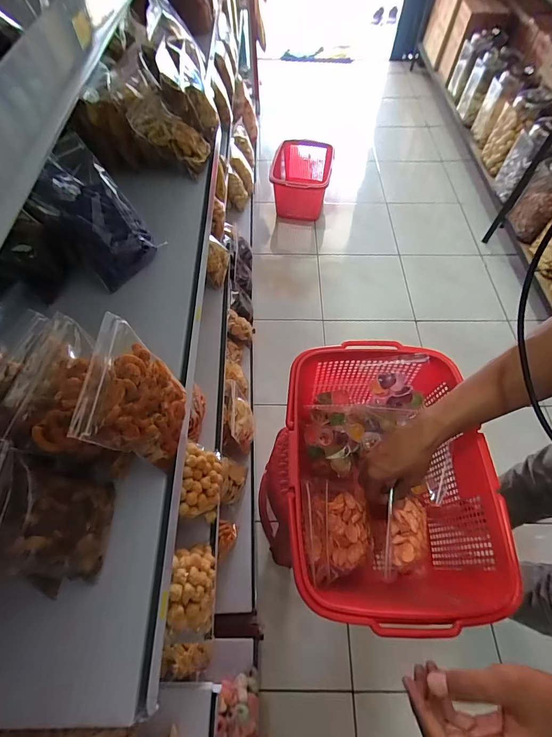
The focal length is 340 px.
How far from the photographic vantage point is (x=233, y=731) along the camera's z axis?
696 millimetres

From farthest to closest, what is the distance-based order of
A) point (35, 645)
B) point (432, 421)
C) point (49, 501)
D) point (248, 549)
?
point (248, 549) > point (432, 421) > point (35, 645) > point (49, 501)

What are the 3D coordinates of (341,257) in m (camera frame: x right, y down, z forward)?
(0.342, -0.574, 1.780)

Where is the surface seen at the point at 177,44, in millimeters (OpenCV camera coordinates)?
(-195, -643, 682)

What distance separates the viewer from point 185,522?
57.1cm

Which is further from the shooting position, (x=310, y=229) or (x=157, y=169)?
(x=310, y=229)

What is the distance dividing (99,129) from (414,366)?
0.671 m

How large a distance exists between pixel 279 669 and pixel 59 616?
108.7 cm

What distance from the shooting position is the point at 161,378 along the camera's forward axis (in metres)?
0.334

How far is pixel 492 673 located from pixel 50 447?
43.3cm

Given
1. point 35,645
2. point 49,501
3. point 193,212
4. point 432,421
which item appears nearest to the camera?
point 49,501

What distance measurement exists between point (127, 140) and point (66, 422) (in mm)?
528

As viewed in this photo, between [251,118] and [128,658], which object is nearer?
[128,658]

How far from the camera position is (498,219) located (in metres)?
1.693

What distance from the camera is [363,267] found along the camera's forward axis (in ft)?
5.977

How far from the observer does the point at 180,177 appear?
61.0 cm

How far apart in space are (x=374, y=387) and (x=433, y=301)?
1.393m

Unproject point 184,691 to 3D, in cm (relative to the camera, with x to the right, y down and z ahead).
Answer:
(-13.5, 47.3, 50.3)

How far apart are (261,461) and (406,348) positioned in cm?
84.6

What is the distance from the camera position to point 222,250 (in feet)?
2.996

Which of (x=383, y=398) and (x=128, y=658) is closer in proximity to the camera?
(x=128, y=658)

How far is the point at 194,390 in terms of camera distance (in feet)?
2.183

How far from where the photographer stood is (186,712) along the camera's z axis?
1.603ft
